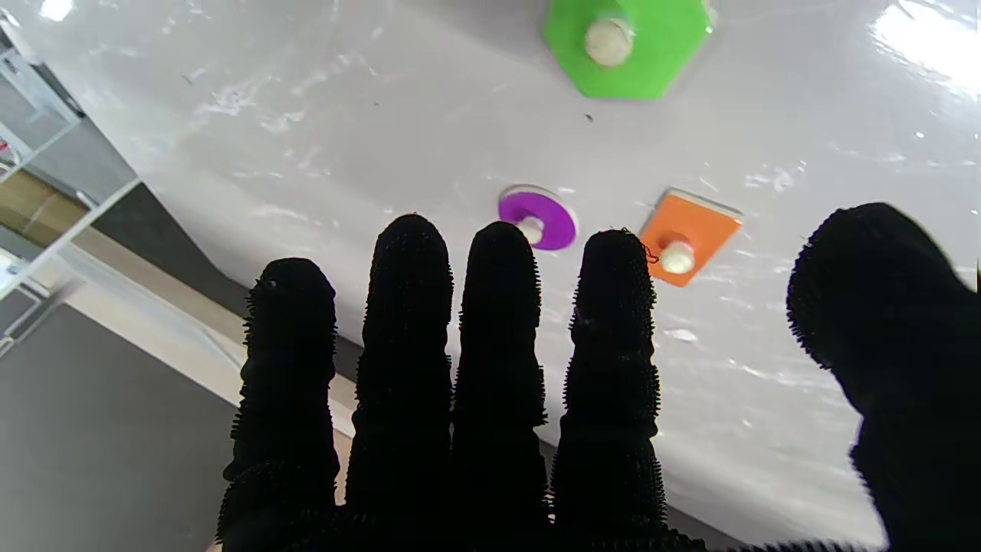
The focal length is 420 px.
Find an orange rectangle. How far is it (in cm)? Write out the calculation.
Location: (686, 238)
Endpoints: (649, 214), (713, 255)
Size in the image = √((713 - 649)² + (255 - 214)²) = 76 px
Physical size ≈ 3.3 cm
Depth = focal length · physical size / size in the image = 420 · 3.3 / 76 = 18.2 cm
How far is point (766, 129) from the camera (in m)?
0.134
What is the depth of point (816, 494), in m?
0.347
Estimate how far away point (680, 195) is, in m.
0.167
